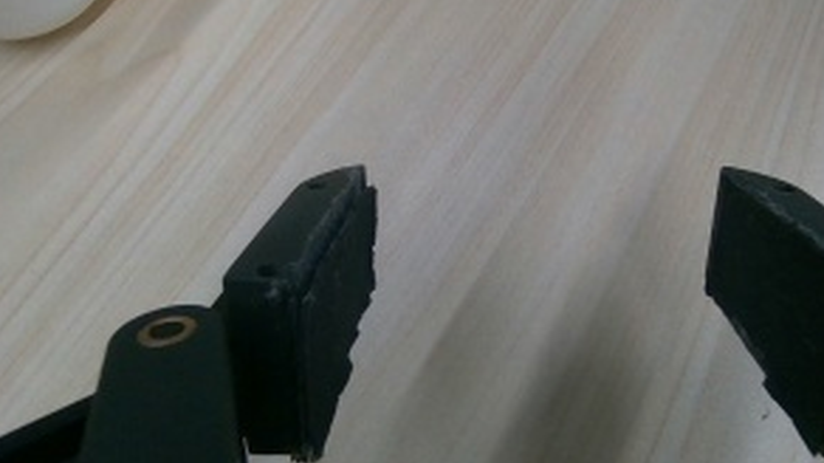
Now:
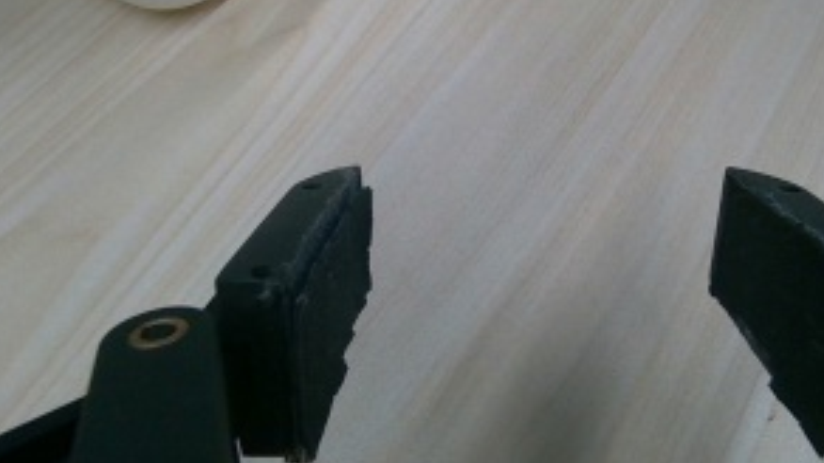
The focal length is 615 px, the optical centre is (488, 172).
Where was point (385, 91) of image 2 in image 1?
[263, 121]
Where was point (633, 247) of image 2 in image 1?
[530, 284]
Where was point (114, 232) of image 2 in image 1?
out of view
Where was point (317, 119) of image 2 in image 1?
[188, 156]
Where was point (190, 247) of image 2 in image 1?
[44, 310]
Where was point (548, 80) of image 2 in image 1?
[441, 99]
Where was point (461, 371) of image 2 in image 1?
[341, 436]
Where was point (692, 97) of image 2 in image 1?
[597, 111]
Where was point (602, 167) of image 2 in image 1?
[498, 196]
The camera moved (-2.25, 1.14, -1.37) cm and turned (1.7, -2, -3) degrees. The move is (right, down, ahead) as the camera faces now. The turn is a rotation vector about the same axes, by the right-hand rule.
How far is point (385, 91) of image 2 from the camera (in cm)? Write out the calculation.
Same point in image 1: (263, 121)
Lens distortion: small
With the camera's turn undone = (263, 121) rotated by (-1.7, 2, 3) degrees = (290, 129)
Shift in x = 290 - 385 = -95 px
Pixels from centre = 290 - 488 = -198 px
Depth = (focal length · move right - pixels from centre · move ahead) / shift = (615 · (-2.25) - (-198) · (-1.37)) / (-95) = (-1383.75 - 271.26) / (-95) = -1655.01 / (-95) = 17.4 cm
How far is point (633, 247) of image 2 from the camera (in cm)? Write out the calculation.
Same point in image 1: (530, 284)
Lens distortion: small
With the camera's turn undone = (530, 284) rotated by (-1.7, 2, 3) degrees = (545, 306)
Shift in x = 545 - 633 = -88 px
Pixels from centre = 545 - 488 = 57 px
Depth = (focal length · move right - pixels from centre · move ahead) / shift = (615 · (-2.25) - 57 · (-1.37)) / (-88) = (-1383.75 - (-78.09)) / (-88) = -1305.66 / (-88) = 14.8 cm
